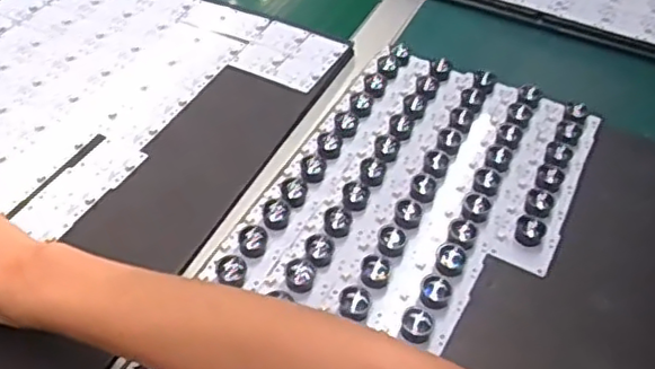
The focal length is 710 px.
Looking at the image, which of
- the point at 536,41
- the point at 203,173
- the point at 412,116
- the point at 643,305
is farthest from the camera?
the point at 536,41

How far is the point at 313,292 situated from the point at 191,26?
0.350 m

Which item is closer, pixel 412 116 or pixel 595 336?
pixel 595 336

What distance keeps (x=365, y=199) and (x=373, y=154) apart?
52 mm

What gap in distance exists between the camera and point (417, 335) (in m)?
0.496

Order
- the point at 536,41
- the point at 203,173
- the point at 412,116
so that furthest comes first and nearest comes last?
the point at 536,41 > the point at 412,116 > the point at 203,173

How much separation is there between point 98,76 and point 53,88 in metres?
0.044

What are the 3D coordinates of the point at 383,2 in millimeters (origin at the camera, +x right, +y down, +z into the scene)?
(63, -208, 816)

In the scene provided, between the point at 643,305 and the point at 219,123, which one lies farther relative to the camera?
the point at 219,123

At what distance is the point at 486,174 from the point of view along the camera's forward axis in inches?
23.53

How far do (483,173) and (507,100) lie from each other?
0.133 metres

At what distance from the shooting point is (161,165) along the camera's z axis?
58.7 centimetres

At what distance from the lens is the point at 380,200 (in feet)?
1.934

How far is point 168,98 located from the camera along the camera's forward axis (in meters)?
0.650

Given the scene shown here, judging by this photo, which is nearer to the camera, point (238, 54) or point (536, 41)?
point (238, 54)

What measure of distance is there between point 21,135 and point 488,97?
1.438 ft

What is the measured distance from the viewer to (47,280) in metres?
0.416

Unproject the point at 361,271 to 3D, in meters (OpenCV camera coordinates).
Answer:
(0.024, 0.064, 0.533)

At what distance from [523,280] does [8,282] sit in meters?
0.366

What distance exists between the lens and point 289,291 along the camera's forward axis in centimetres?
51.0

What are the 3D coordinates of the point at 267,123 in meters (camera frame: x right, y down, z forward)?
(-0.055, -0.055, 0.640)

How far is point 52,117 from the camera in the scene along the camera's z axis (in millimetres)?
617

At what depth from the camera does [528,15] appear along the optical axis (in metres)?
0.807
